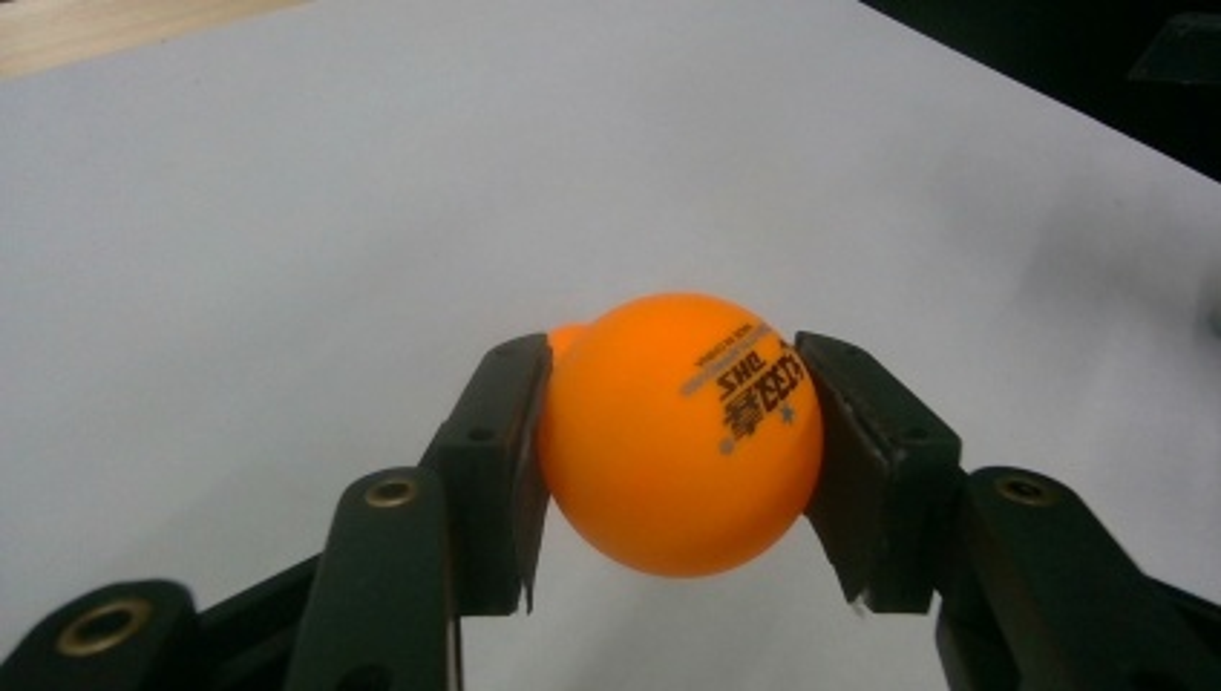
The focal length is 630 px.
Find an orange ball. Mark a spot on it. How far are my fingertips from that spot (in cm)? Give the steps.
Where the fingertips would meet: pixel (664, 387), depth: about 11.4 cm
Orange ball: pixel (681, 427), depth: about 6.5 cm
Forward = object depth - fingertip depth = 6.5 - 11.4 = -4.9 cm
Right of the fingertips: about -0.2 cm
Down from the fingertips: about 0.1 cm
Total distance = sqrt(forward^2 + right^2 + down^2) = sqrt((-4.9)^2 + (-0.2)^2 + 0.1^2) = 4.9 cm
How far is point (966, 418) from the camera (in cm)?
24.5
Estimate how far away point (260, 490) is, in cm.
18.1
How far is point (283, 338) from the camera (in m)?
0.211
